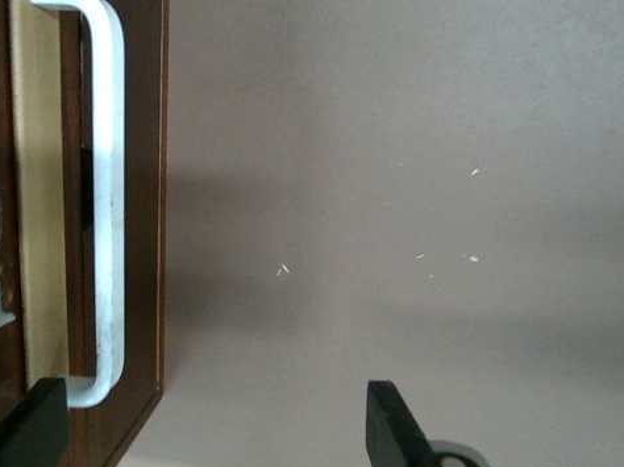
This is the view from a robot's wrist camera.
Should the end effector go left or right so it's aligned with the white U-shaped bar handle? left
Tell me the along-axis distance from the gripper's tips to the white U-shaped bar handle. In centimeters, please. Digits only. 4.6
